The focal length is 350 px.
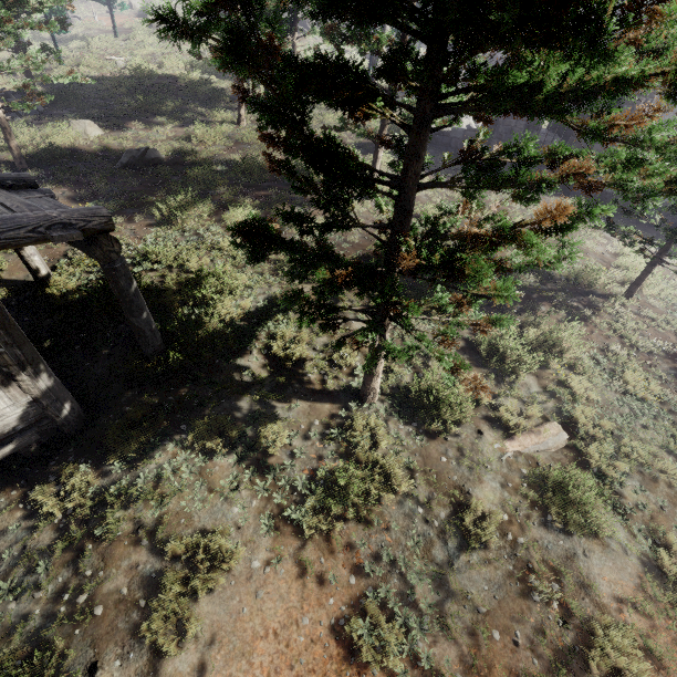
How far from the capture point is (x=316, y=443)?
23.0 feet

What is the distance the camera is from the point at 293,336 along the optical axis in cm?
895

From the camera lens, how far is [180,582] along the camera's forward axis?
5.01m

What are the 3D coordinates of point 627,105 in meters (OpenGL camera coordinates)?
(13.13, 10.59, -16.32)

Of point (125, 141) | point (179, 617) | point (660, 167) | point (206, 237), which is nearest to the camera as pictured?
point (660, 167)

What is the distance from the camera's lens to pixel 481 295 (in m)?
4.86

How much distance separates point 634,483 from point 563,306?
19.2 ft

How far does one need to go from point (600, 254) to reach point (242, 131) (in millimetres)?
18492

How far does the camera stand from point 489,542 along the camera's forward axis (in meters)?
6.03

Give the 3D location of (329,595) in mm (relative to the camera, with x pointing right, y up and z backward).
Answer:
(-148, -3864, -5331)

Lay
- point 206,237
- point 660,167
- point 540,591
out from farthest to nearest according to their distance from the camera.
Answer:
1. point 206,237
2. point 540,591
3. point 660,167

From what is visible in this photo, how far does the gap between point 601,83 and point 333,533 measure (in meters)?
6.74

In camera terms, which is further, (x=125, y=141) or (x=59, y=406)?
(x=125, y=141)

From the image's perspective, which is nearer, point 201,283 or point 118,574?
point 118,574

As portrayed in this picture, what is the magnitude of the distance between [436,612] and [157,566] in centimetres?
418

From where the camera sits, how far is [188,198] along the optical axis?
12.4 metres

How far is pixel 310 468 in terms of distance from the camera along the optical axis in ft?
21.8

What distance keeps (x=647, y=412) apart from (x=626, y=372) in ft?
3.76

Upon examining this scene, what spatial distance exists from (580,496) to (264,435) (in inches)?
246

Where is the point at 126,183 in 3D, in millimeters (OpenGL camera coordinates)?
(-8342, 6112, -13730)

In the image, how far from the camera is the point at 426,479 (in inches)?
266

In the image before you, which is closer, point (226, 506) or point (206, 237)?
point (226, 506)

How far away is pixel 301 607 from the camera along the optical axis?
202 inches
